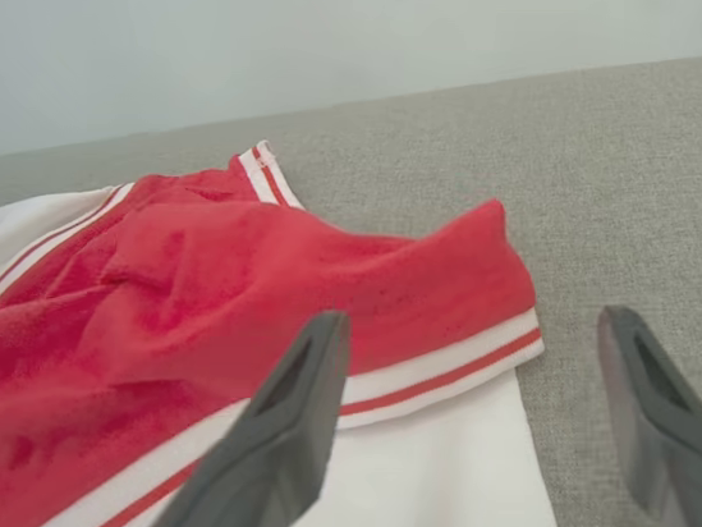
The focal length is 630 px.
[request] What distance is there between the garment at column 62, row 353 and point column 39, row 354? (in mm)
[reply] 7mm.
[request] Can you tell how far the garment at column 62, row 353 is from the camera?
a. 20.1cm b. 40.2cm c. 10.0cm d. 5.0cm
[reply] a.
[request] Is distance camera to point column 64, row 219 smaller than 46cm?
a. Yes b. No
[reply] a.
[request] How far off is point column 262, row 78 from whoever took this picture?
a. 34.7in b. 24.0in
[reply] b.
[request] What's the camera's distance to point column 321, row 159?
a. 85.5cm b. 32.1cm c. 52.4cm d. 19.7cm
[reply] b.
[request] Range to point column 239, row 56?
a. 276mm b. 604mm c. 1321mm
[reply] b.
